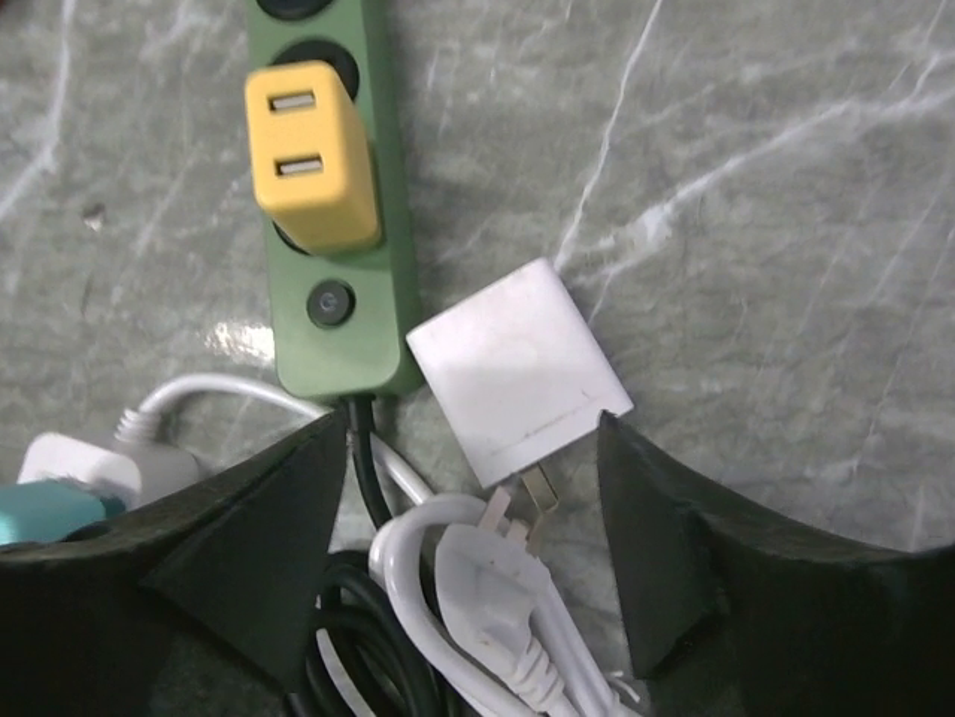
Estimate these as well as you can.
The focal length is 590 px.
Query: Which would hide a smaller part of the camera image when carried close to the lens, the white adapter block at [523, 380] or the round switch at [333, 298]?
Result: the round switch
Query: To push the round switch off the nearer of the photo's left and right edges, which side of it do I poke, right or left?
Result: right
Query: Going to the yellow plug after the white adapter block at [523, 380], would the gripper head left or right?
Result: left
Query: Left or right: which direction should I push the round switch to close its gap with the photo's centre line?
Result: right
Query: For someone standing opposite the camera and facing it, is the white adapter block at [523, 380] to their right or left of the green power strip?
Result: left
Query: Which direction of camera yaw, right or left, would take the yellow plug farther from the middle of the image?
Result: right
